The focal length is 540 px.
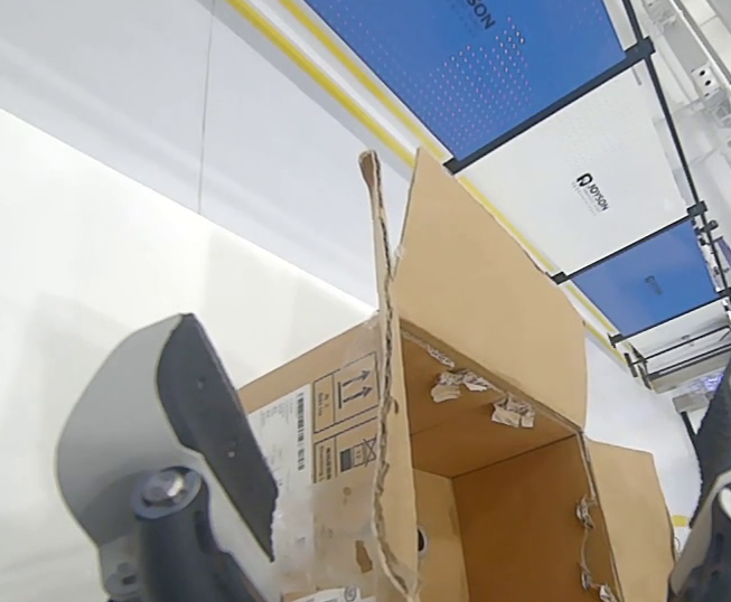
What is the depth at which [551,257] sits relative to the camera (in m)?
3.46

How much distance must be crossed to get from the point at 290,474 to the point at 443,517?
0.931 ft

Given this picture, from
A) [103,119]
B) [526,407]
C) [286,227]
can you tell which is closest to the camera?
[526,407]

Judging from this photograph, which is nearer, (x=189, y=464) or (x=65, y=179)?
(x=189, y=464)

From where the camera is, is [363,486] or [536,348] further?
[536,348]

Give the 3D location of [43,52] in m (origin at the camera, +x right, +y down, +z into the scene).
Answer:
(-0.661, -0.512, 1.233)

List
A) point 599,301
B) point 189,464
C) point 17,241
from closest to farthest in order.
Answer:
point 189,464 < point 17,241 < point 599,301

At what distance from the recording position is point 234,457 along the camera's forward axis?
0.326ft

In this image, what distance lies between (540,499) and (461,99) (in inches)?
85.70

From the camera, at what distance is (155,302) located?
1.322ft

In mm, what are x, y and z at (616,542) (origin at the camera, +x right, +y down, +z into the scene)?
(227, 223, 447)

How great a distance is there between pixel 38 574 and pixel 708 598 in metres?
0.32

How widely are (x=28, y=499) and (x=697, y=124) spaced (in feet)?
23.91

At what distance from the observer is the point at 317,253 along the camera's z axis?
163.3 cm

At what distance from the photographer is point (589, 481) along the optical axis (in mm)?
473

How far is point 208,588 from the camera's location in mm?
71

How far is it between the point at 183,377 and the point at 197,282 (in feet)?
1.15

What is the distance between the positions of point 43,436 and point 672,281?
4284 millimetres

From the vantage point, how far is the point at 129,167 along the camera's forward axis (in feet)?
4.14

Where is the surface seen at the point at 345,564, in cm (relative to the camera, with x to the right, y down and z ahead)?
(-1.0, 12.5, 25.0)

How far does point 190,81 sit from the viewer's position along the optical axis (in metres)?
1.56

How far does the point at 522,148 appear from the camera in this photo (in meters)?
2.63

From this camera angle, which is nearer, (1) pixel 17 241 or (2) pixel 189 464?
(2) pixel 189 464
